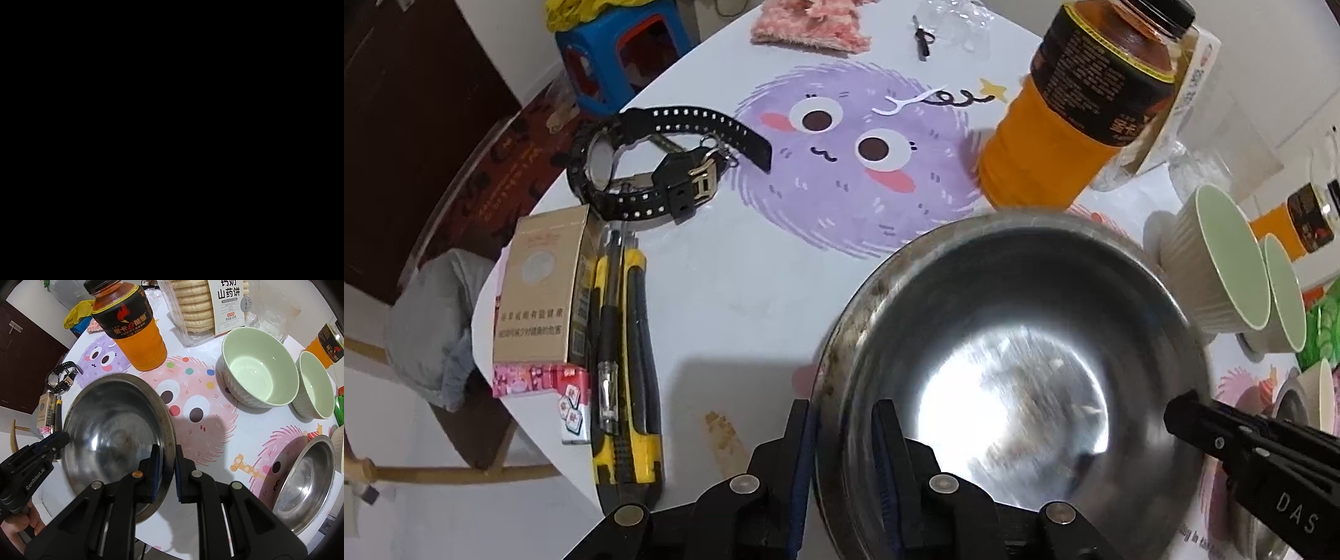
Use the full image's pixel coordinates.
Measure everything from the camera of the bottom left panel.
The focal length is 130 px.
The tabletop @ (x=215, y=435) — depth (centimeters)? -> It's 17.1 cm away.
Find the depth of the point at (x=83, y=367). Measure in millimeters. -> It's about 249 mm away.
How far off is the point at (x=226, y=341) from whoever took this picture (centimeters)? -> Looks like 13.3 cm.
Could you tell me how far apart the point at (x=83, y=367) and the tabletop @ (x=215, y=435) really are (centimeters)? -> Looks like 30.2 cm.
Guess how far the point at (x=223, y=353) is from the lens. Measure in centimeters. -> Approximately 12.8 cm.
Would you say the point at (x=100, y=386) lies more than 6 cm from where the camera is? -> Yes.
